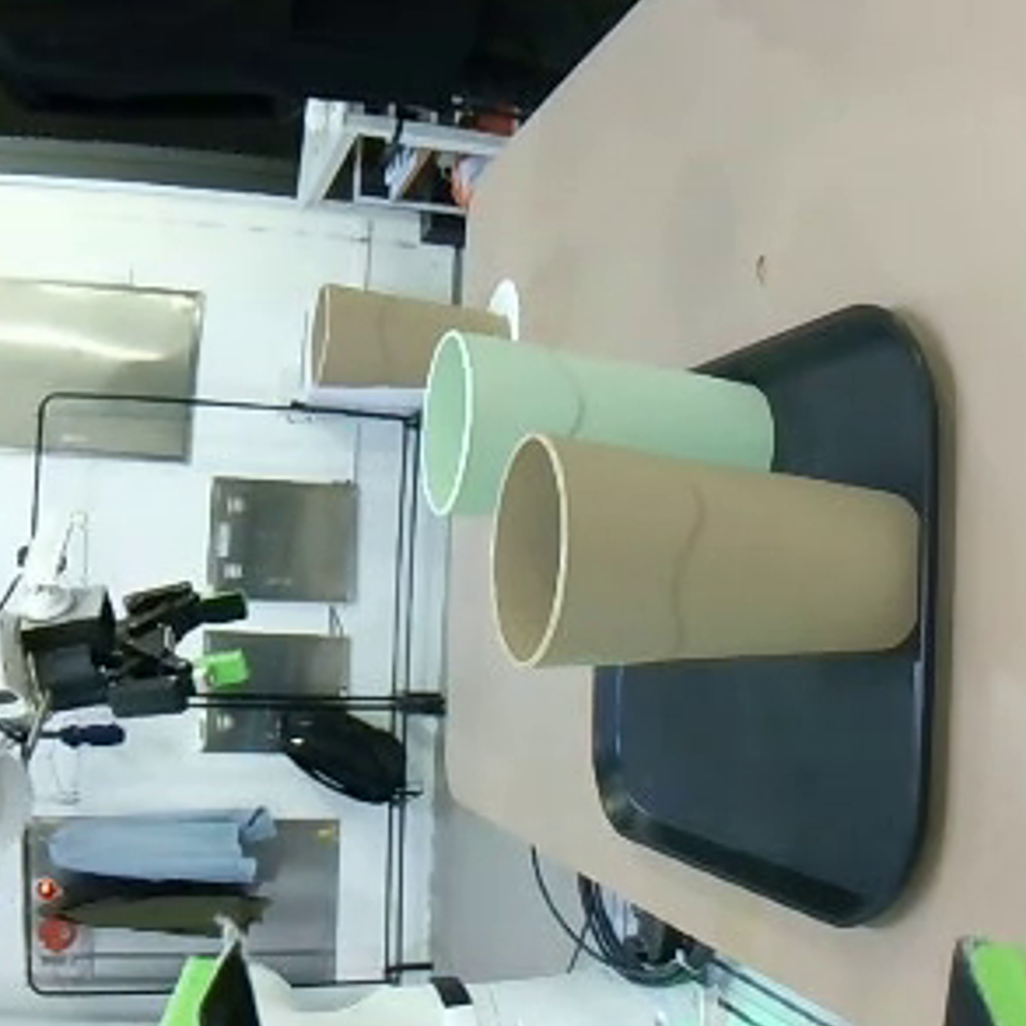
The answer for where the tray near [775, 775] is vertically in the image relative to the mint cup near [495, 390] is down.
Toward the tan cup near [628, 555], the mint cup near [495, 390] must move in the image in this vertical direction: down.
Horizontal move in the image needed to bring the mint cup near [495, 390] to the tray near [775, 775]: right.
